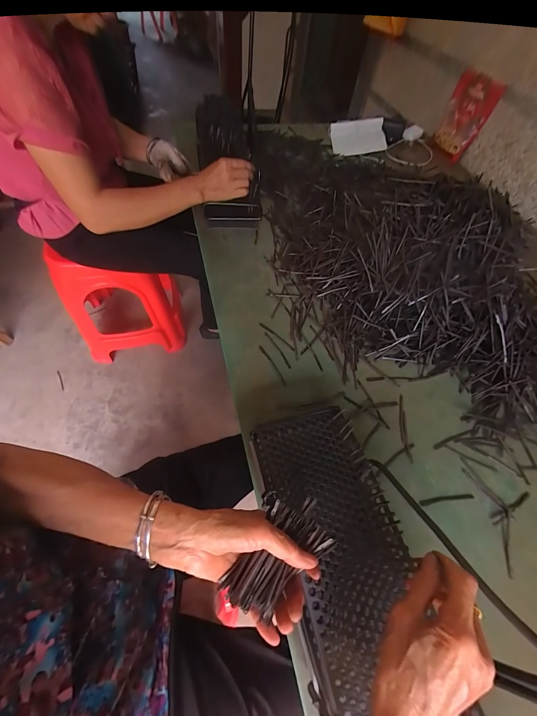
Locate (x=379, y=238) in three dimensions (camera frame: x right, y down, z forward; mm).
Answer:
(227, -246, 579)

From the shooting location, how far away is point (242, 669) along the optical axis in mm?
404

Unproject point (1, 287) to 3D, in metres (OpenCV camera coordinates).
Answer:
(-1.407, -0.373, 1.484)

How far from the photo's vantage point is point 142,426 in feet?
3.559

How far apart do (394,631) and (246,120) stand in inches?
49.65

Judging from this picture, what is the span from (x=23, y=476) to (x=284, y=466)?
297 mm

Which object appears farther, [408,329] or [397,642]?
[408,329]

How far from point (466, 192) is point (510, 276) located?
0.196m

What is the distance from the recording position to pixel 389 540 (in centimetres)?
35.3

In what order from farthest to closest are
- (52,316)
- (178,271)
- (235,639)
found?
1. (52,316)
2. (178,271)
3. (235,639)

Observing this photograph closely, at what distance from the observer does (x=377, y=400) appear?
0.551m

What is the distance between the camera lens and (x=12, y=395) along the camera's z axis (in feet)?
3.802

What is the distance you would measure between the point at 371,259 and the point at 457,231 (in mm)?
168

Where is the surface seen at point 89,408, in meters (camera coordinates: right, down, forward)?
(-0.703, 0.200, 1.109)

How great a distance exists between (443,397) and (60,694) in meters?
0.648

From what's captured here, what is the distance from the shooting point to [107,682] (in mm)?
281

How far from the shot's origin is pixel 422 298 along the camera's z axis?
557mm

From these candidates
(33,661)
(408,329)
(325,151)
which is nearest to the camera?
(33,661)

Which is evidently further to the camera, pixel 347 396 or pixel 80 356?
pixel 80 356

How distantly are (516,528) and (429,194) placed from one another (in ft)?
2.034

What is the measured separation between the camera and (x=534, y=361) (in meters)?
0.594

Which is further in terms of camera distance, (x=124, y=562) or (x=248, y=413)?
(x=248, y=413)

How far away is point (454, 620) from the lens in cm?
23.3
